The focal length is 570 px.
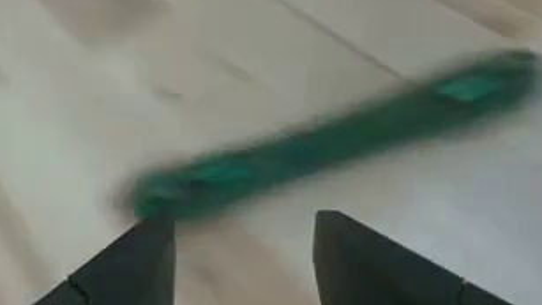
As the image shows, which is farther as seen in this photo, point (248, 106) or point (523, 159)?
point (248, 106)

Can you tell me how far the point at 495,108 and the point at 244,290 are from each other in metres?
0.125

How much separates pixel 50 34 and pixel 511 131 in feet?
0.768

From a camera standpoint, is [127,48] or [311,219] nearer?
[311,219]

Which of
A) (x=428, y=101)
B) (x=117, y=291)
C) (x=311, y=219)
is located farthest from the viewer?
(x=428, y=101)

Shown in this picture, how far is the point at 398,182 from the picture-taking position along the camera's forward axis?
0.234 metres

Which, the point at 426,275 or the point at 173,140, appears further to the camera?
the point at 173,140

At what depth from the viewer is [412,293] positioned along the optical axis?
2.94 inches

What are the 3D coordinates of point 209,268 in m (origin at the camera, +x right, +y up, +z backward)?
(-0.025, -0.045, -0.224)

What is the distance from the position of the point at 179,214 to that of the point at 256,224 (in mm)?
32

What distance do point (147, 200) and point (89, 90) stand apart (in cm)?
7.6

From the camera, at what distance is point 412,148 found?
0.241 metres

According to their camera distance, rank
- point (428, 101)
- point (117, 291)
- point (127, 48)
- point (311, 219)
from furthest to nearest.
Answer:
point (127, 48), point (428, 101), point (311, 219), point (117, 291)

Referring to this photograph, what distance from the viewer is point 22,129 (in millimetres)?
273

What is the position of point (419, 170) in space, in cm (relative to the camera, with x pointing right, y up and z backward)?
(5.7, -0.7, -23.6)

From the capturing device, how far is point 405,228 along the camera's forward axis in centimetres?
22.4

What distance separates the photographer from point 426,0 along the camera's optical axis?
11.07 inches

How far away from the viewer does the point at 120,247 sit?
3.33 inches

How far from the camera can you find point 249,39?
0.931 ft

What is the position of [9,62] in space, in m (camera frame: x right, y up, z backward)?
(-0.144, 0.050, -0.300)

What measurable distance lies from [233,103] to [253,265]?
0.257 feet

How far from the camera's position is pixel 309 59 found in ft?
0.894

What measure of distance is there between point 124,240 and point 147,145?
174 mm
